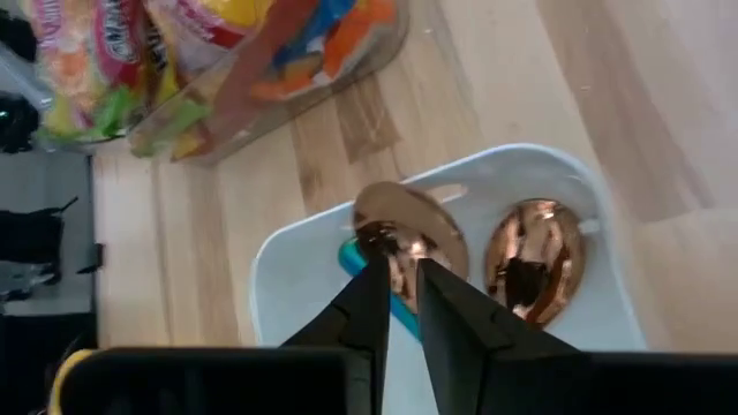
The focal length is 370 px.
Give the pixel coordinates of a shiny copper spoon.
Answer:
[411,231]

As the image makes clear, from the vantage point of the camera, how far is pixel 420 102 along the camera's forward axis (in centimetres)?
22.5

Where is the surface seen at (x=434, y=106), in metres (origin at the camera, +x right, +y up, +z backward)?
(0.038, 0.060, -0.219)

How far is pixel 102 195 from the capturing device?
44.0 centimetres

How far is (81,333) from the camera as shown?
0.413 metres

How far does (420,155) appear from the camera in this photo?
222mm

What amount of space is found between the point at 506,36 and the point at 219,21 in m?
0.148

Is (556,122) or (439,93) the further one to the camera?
(439,93)

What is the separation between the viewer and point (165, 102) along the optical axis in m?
0.231

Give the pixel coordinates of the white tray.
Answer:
(577, 173)

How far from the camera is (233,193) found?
31.0 cm

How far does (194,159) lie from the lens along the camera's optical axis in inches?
13.06

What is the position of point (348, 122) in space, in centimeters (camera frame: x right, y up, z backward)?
(-1.4, 5.9, -25.2)

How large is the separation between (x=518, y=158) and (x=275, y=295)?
0.118m

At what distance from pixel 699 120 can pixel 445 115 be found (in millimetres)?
112

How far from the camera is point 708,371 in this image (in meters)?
0.035

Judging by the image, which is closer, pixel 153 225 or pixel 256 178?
pixel 256 178

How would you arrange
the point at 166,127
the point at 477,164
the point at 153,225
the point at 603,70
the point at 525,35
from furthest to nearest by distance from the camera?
1. the point at 153,225
2. the point at 166,127
3. the point at 525,35
4. the point at 603,70
5. the point at 477,164

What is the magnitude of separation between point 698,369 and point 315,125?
25.5 centimetres
